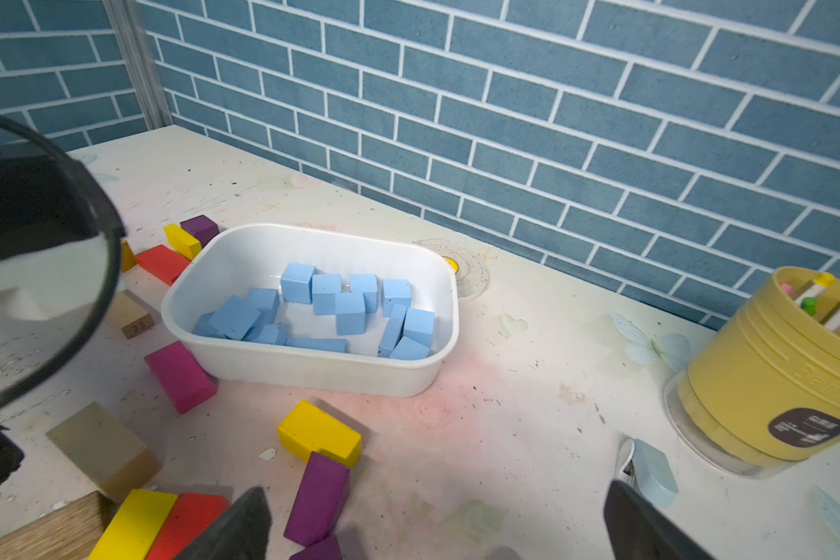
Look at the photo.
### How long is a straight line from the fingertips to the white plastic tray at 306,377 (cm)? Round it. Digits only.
23

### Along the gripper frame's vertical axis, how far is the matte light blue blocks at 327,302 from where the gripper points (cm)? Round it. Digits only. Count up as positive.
-8

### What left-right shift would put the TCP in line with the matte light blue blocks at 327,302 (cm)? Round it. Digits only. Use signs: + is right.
-11

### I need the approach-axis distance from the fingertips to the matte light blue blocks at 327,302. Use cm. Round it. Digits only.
27

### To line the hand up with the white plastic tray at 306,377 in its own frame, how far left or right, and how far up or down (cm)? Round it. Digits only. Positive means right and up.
-11, -10

